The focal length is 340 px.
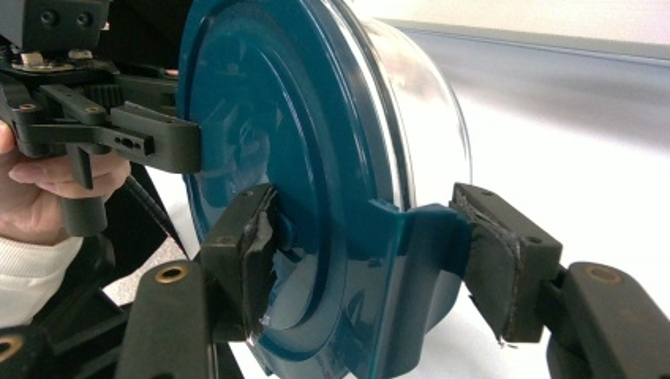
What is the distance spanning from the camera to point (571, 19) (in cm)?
21.0

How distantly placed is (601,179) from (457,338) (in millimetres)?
110

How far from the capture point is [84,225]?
0.237m

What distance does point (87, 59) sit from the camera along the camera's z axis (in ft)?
0.693

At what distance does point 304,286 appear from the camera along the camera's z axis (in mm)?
103

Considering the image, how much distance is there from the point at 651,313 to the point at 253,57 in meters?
0.113

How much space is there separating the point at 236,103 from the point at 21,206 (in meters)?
0.210

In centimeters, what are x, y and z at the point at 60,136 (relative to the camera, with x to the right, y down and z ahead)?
(-11.6, -2.2, 14.4)

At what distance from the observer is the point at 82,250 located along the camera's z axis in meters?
0.407

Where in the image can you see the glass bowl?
(427, 103)

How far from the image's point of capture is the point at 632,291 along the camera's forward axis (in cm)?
6.2

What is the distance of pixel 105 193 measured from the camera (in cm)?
23.0

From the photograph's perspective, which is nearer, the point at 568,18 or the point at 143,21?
the point at 568,18

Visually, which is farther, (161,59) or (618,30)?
(161,59)

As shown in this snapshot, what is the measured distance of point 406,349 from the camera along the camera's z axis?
8.2 cm

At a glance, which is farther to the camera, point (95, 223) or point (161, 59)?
point (161, 59)

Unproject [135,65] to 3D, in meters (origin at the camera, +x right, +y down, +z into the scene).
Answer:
(-0.133, -0.083, 0.228)

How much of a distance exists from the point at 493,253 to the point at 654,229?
13.2cm
